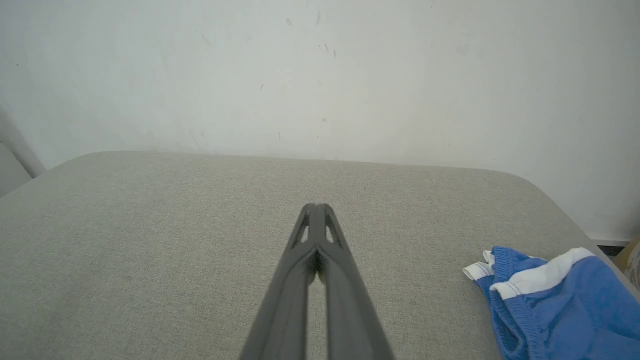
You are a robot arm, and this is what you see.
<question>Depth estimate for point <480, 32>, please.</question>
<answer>Around 46.9 centimetres.</answer>
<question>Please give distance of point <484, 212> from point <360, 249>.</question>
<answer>Around 21.9 centimetres.</answer>
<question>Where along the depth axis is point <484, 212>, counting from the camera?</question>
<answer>Around 37.8 centimetres.</answer>
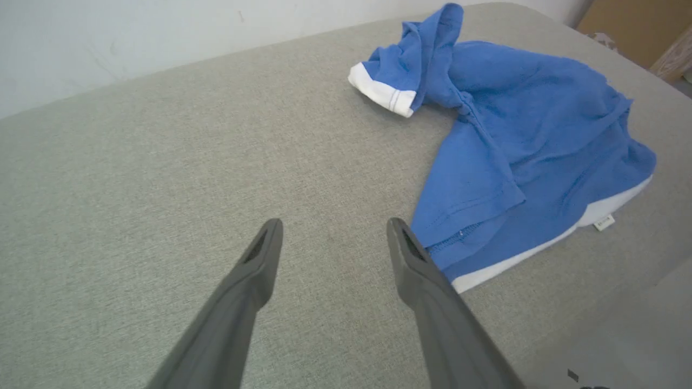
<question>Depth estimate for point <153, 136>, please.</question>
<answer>Around 28.0 centimetres.</answer>
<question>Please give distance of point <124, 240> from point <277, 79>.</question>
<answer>Around 24.2 centimetres.</answer>
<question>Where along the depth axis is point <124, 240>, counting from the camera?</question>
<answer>Around 21.2 centimetres.</answer>
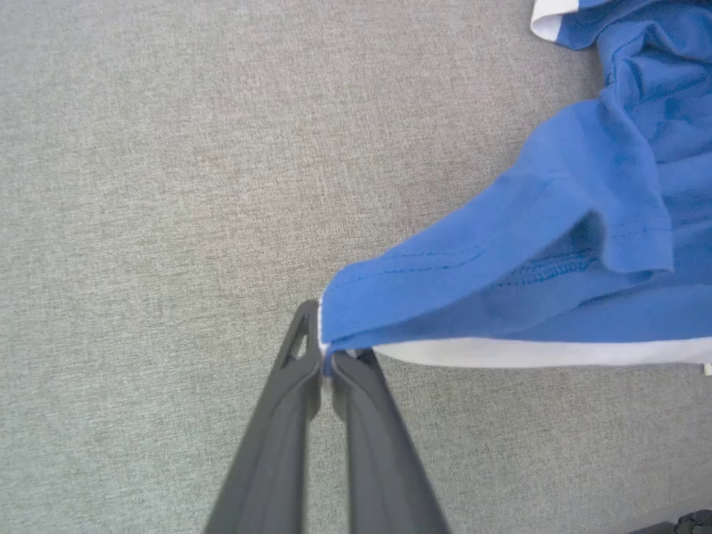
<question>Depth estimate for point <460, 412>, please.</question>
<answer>Around 15.8 centimetres.</answer>
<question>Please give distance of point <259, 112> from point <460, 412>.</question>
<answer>Around 16.3 centimetres.</answer>
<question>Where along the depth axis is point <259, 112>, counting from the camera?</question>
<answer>Around 17.0 centimetres.</answer>
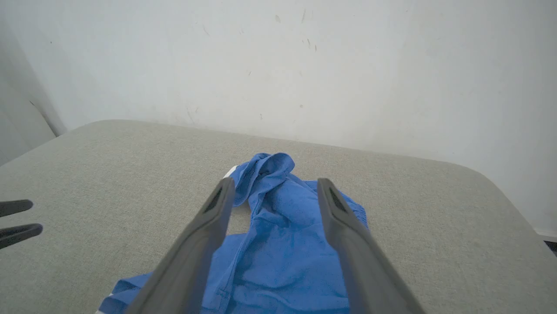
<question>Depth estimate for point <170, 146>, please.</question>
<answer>Around 47.6 centimetres.</answer>
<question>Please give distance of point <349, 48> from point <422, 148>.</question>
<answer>Around 34.8 centimetres.</answer>
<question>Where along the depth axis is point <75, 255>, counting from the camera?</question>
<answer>Around 27.1 centimetres.</answer>
